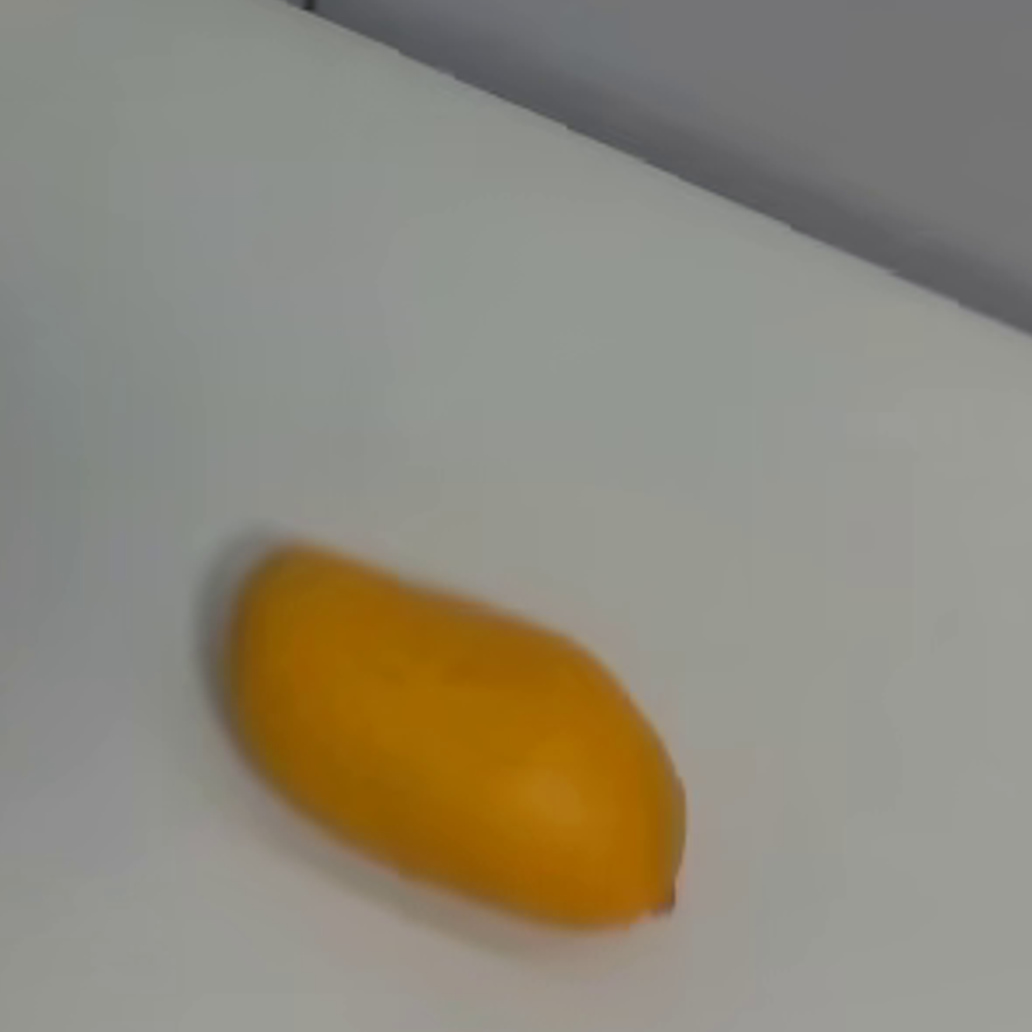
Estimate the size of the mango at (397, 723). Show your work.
Physical span ≈ 11.3 cm
Endpoints: (225, 665), (682, 821)
Span in the image = √((682 − 225)² + (821 − 665)²) = 483 px
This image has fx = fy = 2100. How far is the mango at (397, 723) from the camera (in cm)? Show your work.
Distance = focal length × physical span / span in the image = 2100 × 11.3 / 483 = 49.1 cm
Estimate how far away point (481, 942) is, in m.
0.508
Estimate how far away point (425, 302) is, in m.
0.589
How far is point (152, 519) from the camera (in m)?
0.546
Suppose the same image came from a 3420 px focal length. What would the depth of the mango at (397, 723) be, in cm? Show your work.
Distance = focal length × physical span / span in the image = 3420 × 11.3 / 483 = 80.0 cm
